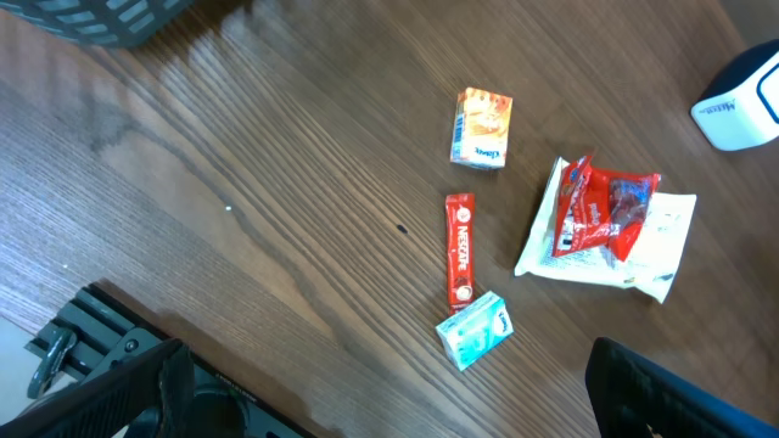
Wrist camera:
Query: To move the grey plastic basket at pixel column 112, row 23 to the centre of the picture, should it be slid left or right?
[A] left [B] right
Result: B
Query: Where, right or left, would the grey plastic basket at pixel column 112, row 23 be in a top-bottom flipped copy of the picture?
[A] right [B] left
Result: B
